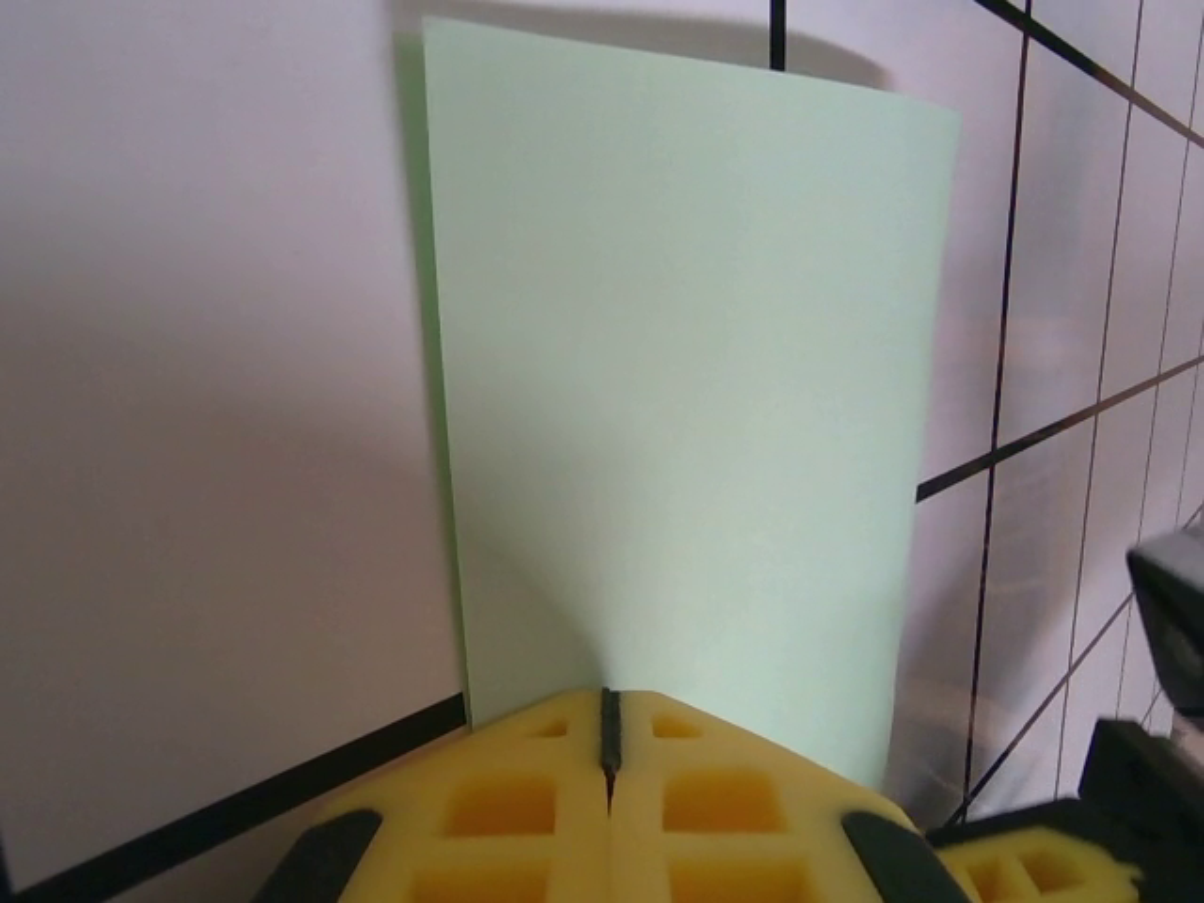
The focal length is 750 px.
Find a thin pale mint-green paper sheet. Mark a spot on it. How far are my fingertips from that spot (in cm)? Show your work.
Where the fingertips would meet: pixel (609, 726), depth ≈ 9.4 cm
Thin pale mint-green paper sheet: pixel (687, 249), depth ≈ 8.6 cm
Ahead = object depth - fingertip depth = 8.6 - 9.4 = -0.8 cm
Right of the fingertips ≈ 0.9 cm
Down from the fingertips ≈ -5.8 cm
Straight-line distance = √(ahead² + right² + down²) = √((-0.8)² + 0.9² + (-5.8)²) = 5.9 cm
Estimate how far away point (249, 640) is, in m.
0.058
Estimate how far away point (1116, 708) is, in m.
0.319
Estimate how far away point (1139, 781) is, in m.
0.161
